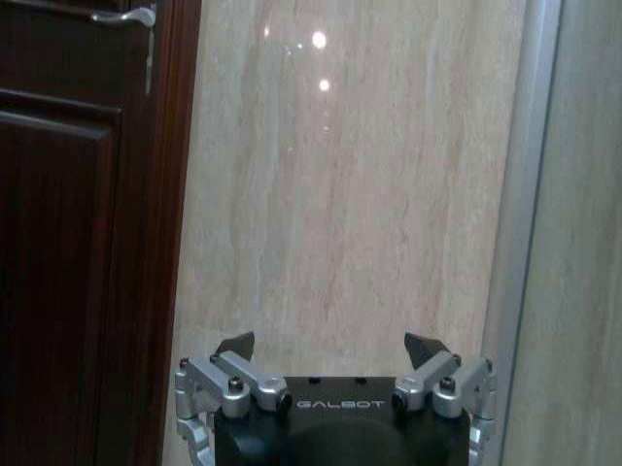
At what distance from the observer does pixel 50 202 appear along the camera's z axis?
61.6cm

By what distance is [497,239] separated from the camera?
0.48 meters

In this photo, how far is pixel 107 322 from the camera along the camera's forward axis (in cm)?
62.7

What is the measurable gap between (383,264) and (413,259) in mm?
47

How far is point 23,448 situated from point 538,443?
97.4 centimetres

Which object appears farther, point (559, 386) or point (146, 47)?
point (146, 47)

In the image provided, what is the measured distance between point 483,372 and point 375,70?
411 mm

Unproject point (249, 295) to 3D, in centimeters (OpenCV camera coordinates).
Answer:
(-10.2, 6.8, 50.4)

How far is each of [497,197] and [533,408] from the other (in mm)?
248

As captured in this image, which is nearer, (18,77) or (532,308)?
(532,308)

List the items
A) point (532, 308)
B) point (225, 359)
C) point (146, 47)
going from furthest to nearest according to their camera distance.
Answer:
point (146, 47) > point (532, 308) > point (225, 359)

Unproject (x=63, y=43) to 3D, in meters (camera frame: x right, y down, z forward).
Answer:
(-0.477, -0.282, 0.599)

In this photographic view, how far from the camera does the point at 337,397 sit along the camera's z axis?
13.8 cm

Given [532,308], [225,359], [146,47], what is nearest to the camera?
[225,359]

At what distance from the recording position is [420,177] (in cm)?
48.6

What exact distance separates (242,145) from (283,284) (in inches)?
7.01

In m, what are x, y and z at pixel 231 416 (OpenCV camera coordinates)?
(-0.032, 0.053, 0.125)

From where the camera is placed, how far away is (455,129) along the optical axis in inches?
18.94

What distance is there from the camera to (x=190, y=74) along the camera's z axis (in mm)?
478

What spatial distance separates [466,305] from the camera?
48.9 cm

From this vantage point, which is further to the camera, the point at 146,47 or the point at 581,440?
the point at 146,47

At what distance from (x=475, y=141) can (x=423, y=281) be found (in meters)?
0.18

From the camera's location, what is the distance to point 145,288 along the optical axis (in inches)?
19.54
